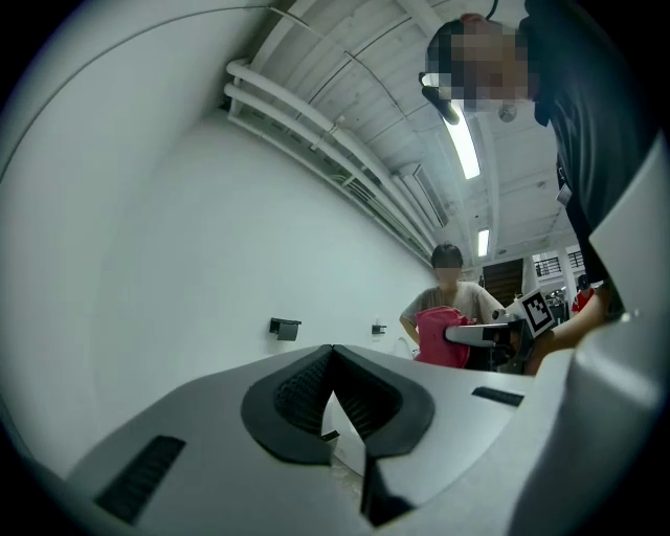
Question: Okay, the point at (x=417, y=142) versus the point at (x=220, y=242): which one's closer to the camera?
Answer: point at (x=220, y=242)

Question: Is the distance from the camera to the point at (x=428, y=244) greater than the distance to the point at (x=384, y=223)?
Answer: yes

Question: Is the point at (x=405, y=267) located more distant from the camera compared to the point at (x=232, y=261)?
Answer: yes

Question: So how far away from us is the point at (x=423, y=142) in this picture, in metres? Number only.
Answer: 1.32

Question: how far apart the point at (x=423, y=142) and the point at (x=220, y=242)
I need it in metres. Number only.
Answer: 2.14

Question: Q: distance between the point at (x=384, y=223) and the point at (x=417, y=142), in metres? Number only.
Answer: 1.11

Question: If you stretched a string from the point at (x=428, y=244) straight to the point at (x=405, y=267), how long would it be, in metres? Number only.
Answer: 0.69

